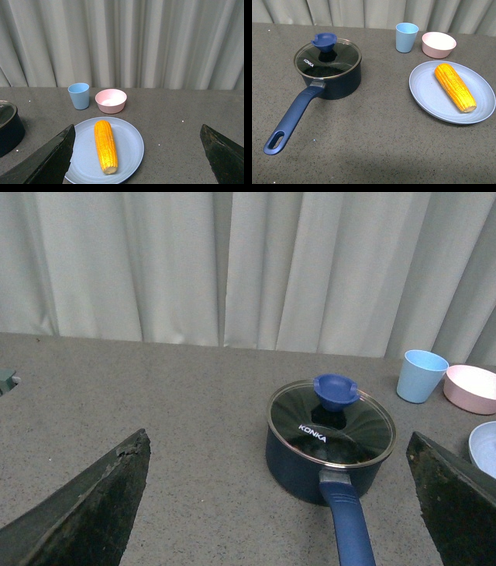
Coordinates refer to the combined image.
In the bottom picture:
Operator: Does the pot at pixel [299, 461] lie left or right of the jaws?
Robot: right
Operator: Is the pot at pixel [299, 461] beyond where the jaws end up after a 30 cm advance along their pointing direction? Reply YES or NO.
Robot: NO
